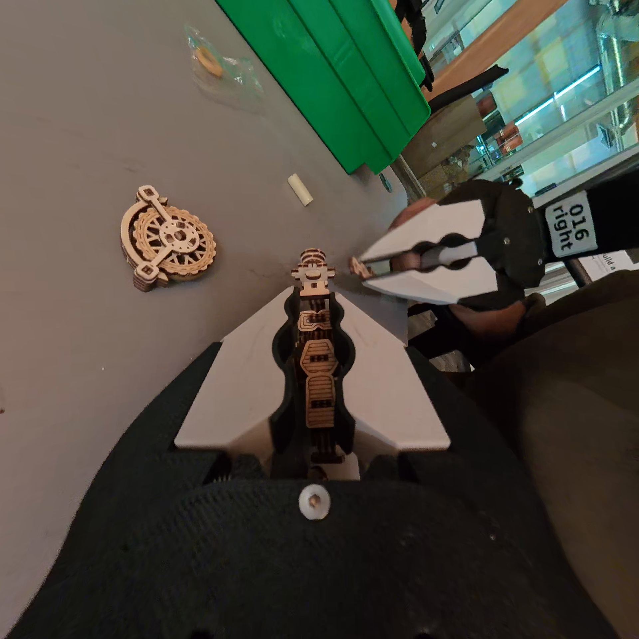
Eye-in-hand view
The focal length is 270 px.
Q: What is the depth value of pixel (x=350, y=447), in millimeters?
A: About 77 mm.
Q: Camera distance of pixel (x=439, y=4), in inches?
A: About 75.6 in.
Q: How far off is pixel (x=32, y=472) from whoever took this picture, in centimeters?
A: About 7.9 cm.
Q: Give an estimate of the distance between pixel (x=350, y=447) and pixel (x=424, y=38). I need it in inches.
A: About 61.1 in.
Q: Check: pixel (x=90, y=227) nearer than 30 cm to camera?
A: Yes.
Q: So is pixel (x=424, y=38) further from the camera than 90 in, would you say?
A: No.
